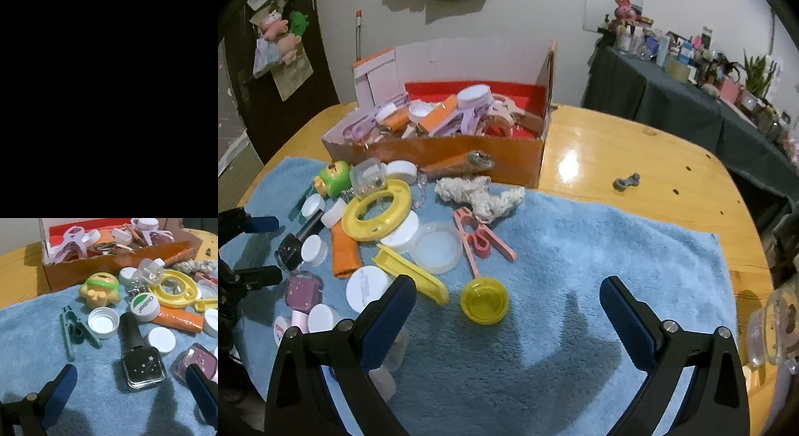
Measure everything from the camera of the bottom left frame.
[request] When you look at this photo, can you tell me which of the two, the black nail polish bottle near (x=143, y=365) or the teal clip near (x=74, y=330), is positioned farther away from the camera that took it? Answer in a sentence.
[reply] The farther one is the teal clip.
[request] Please tell me the depth of the orange cardboard box near (x=91, y=268) as seen from the camera. (Unit: cm) Tell me briefly.
[reply] 17.5 cm, roughly.
[request] depth from camera for the pink nail polish bottle near (x=198, y=358)
(Unit: cm) Answer in a sentence.
[reply] Its depth is about 13.3 cm.
[request] For a two-finger grasp, how wide is the turtle toy near (x=101, y=291)? (Unit: cm) Tell me briefly.
[reply] Close to 4.5 cm.
